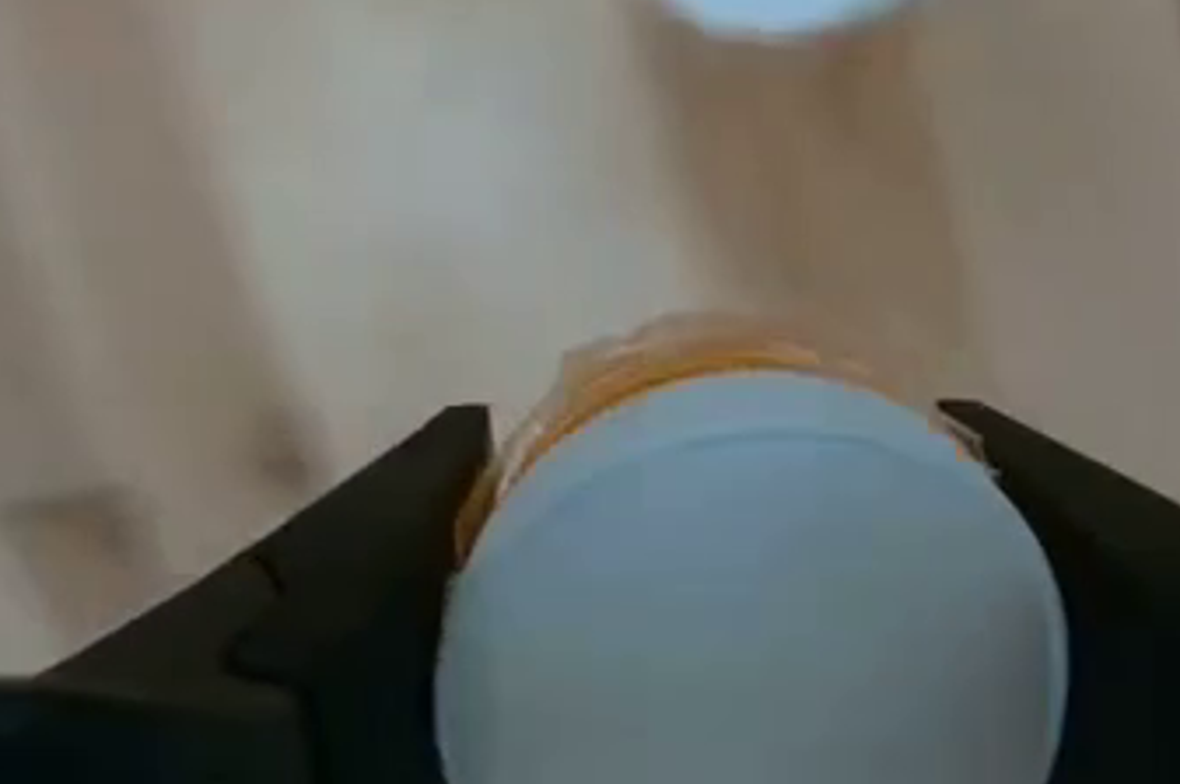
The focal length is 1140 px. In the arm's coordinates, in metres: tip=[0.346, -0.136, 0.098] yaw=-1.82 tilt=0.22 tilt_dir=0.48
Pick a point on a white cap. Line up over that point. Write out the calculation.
White cap: at (751, 666)
Spot straight below the gripper: (707, 463)
Error right in the image ~ 0.005 m
Error up in the image ~ 0.001 m
Image right, in the arm's axes = (cos(yaw), sin(yaw)) = (cos(-1.82), sin(-1.82)) = (-0.247, -0.969)
Image up, in the arm's axes = (-sin(yaw), cos(yaw)) = (0.969, -0.247)
Move = error right * image right + error up * image up = 0.005 * (-0.247, -0.969) + 0.001 * (0.969, -0.247) = (0.000, -0.005) m
Goal = tip + move = (0.346, -0.136) + (0.000, -0.005) = (0.346, -0.141) m
Distance to move = sqrt(0.000**2 + (-0.005)**2) = 0.005 m
Lined up already (within 0.02 m)? 0.005 < 0.02, so yes
